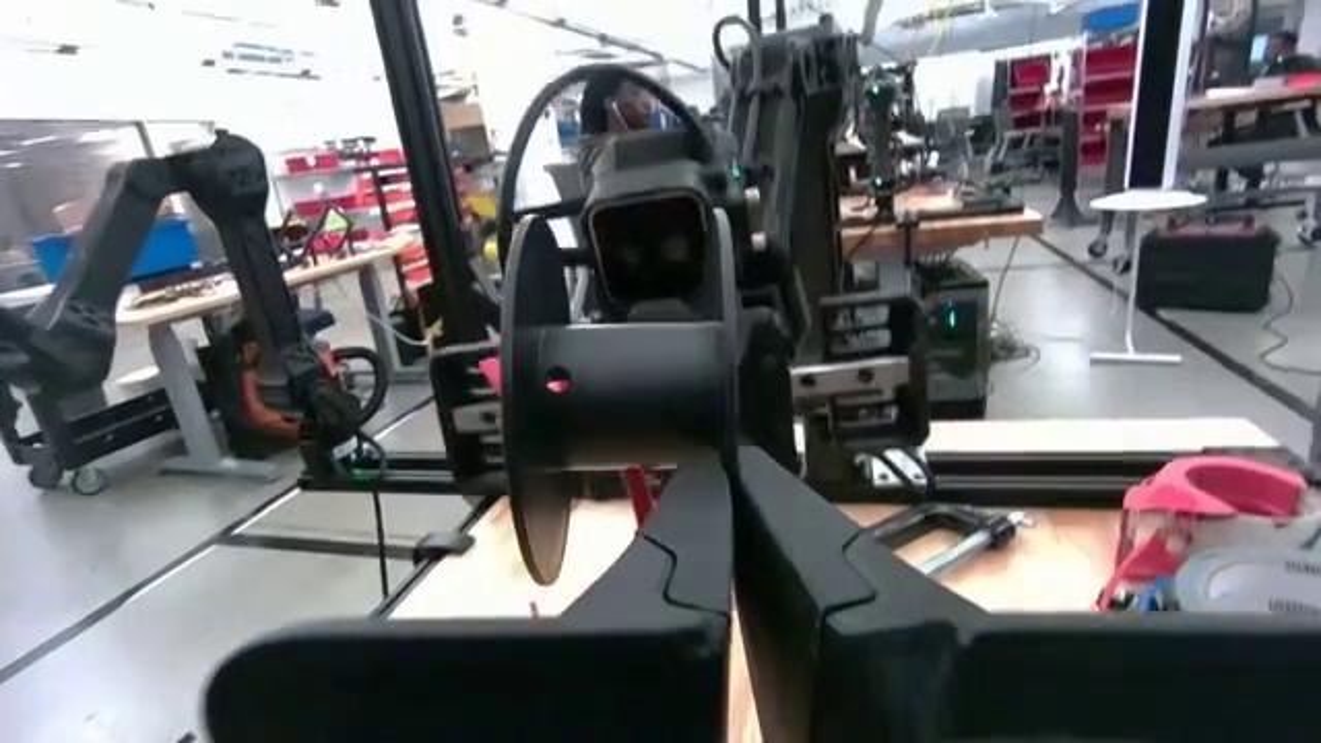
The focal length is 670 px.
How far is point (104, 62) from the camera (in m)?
4.078
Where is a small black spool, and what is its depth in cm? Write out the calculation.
Pixel: (616, 391)
Endpoints: (502, 398), (735, 398)
Size in pixels = 735 - 502 = 233 px
Physical size ~ 3.9 cm
Depth = focal length * physical size / size in pixels = 670 * 3.9 / 233 = 11.2 cm
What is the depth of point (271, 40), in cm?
484.7
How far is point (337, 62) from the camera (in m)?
5.097
